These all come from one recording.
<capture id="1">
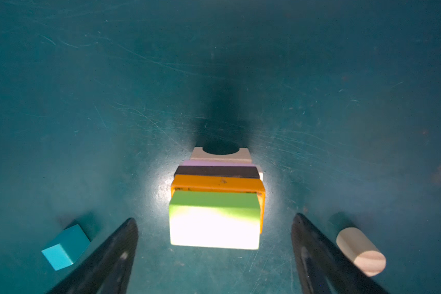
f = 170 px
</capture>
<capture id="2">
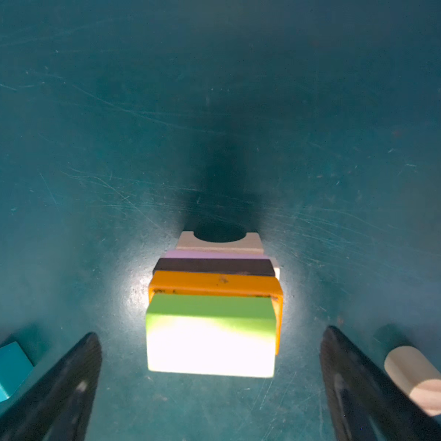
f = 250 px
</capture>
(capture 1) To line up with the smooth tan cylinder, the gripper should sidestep right.
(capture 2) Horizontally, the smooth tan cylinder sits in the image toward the right.
